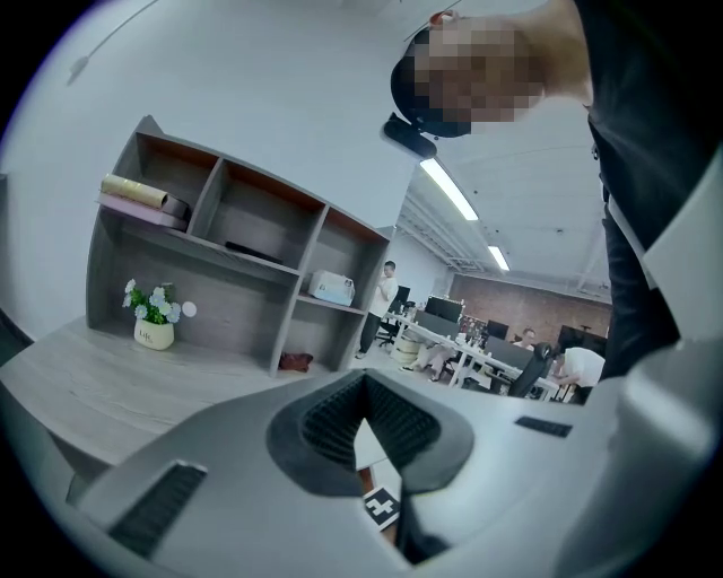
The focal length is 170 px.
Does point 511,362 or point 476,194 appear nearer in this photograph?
point 511,362

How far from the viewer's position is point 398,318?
2672 mm

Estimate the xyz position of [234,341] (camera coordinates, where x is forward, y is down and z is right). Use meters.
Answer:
(0.462, 0.169, -0.414)

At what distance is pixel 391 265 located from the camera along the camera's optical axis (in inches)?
90.46

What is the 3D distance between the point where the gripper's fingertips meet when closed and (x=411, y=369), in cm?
261.2

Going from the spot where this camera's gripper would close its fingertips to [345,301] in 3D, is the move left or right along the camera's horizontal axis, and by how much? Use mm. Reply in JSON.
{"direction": "left", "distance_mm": 63}

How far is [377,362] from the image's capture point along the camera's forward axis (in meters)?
2.299

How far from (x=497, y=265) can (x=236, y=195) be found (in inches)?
185.35

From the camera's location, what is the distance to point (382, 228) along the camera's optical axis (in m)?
0.619

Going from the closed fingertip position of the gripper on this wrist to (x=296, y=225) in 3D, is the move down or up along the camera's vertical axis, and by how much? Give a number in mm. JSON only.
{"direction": "up", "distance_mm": 259}

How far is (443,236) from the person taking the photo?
10.490ft

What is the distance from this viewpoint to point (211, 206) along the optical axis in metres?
0.328

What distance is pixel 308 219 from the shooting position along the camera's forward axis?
20.32 inches

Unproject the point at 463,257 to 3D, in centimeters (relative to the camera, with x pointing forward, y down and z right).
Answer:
(365.8, -75.2, 240.8)

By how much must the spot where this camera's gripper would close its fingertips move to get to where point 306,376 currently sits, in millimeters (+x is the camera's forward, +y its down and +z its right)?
(403, 236, -192)

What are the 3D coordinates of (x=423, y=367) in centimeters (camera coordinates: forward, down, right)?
(240.3, 120.5, 93.5)

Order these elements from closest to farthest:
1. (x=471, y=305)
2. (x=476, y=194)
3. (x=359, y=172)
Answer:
(x=359, y=172) < (x=476, y=194) < (x=471, y=305)

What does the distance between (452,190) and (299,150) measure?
1.698 metres

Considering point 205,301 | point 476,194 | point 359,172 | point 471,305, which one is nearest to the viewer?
point 205,301

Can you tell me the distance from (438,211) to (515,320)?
10.342 feet

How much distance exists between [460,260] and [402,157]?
3.912 m

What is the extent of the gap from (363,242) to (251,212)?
0.397 meters

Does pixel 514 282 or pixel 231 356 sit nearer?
pixel 231 356

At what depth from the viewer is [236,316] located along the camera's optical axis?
1.502 ft

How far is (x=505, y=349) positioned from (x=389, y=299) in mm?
1512

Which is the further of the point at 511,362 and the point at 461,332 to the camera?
the point at 461,332

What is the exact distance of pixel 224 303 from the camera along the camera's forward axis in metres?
0.431
